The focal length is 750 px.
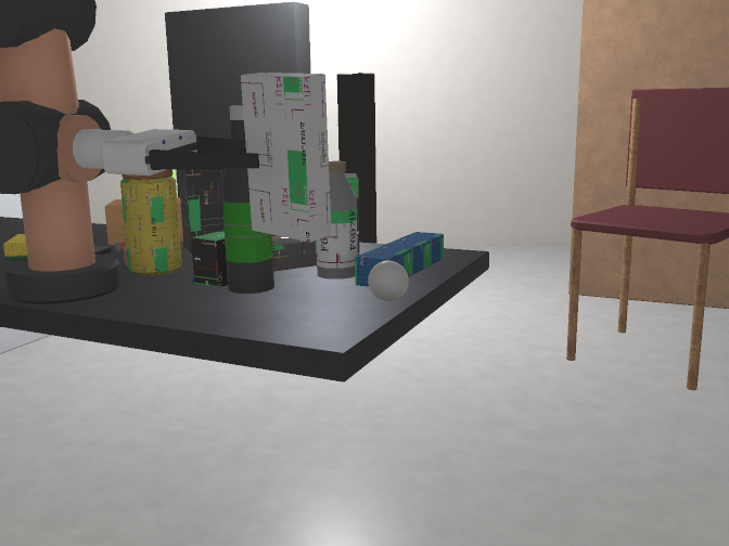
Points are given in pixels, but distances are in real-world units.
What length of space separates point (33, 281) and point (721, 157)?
2164 mm

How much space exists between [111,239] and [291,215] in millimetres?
575

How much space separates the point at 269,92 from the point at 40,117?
28.6 cm

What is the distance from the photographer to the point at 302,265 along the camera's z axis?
107.5 cm

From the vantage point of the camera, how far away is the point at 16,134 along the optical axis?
862mm

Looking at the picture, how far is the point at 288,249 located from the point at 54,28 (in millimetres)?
407

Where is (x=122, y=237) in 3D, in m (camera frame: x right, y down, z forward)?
(-0.414, -0.060, 1.265)

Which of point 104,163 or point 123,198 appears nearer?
point 104,163

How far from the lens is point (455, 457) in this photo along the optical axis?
5.892 feet

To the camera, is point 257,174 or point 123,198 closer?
point 257,174

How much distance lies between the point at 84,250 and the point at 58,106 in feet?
0.588

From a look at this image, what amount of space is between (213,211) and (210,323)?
0.406 meters

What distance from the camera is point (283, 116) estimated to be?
77.7 centimetres

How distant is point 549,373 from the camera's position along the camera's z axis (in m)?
2.328

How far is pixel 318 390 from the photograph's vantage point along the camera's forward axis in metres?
2.214

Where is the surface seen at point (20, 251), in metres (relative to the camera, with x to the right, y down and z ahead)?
(-0.538, -0.033, 1.155)

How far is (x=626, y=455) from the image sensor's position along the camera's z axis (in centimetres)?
179.8

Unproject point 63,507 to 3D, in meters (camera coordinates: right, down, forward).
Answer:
(-0.648, 0.505, 1.593)

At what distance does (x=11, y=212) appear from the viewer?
100.81 inches

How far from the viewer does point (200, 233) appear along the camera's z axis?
1184 millimetres
